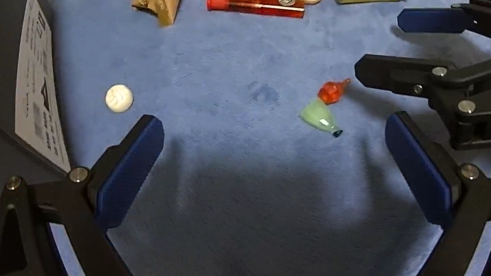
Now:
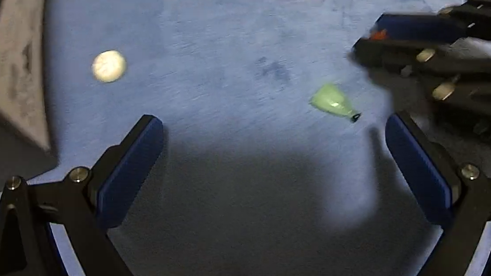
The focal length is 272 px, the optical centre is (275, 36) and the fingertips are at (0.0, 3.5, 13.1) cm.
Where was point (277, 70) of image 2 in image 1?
[267, 92]
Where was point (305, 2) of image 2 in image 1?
[290, 26]
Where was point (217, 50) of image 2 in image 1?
[212, 77]
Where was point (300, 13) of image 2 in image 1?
[286, 36]
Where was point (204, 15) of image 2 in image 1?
[199, 46]
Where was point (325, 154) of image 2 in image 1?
[313, 164]
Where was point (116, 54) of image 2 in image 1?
[123, 87]
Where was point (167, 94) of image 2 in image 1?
[170, 119]
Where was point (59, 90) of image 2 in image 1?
[75, 122]
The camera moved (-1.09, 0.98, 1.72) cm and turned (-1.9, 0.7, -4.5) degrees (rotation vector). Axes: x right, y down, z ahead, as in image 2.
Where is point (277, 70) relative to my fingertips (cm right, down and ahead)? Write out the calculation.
In image 1: (267, 92)
Lens distortion: small
With the camera's turn undone = (267, 92) rotated by (1.9, -0.7, 4.5) degrees = (260, 82)
Disparity in x = 260 - 277 = -17 px
Pixels from centre = 260 - 275 = -15 px
Depth = (focal length * move right - pixels from centre * move ahead) / disparity = (272 * (-1.09) - (-15) * 1.72) / (-17) = (-296.48 - (-25.8)) / (-17) = -270.68 / (-17) = 15.9 cm
Right of the camera = (x - centre x) * depth / focal length = (277 - 275) * 15.9 / 272 = 0.1 cm
Down from the camera = (y - centre y) * depth / focal length = (70 - 36) * 15.9 / 272 = 2.0 cm
Offset = (right, down, depth) - fingertips = (0.1, 2.0, 15.9) - (0.0, 3.5, 13.1) = (0.1, -1.5, 2.8) cm
Between the fingers? no
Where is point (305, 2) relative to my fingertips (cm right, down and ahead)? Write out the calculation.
In image 1: (290, 26)
Lens distortion: small
With the camera's turn undone = (290, 26) rotated by (1.9, -0.7, 4.5) degrees = (288, 18)
Disparity in x = 288 - 305 = -17 px
Pixels from centre = 288 - 275 = 13 px
Depth = (focal length * move right - pixels from centre * move ahead) / disparity = (272 * (-1.09) - 13 * 1.72) / (-17) = (-296.48 - 22.36) / (-17) = -318.84 / (-17) = 18.8 cm
Right of the camera = (x - centre x) * depth / focal length = (305 - 275) * 18.8 / 272 = 2.1 cm
Down from the camera = (y - centre y) * depth / focal length = (2 - 36) * 18.8 / 272 = -2.4 cm
Offset = (right, down, depth) - fingertips = (2.1, -2.4, 18.8) - (0.0, 3.5, 13.1) = (2.1, -5.9, 5.7) cm
Between the fingers? no
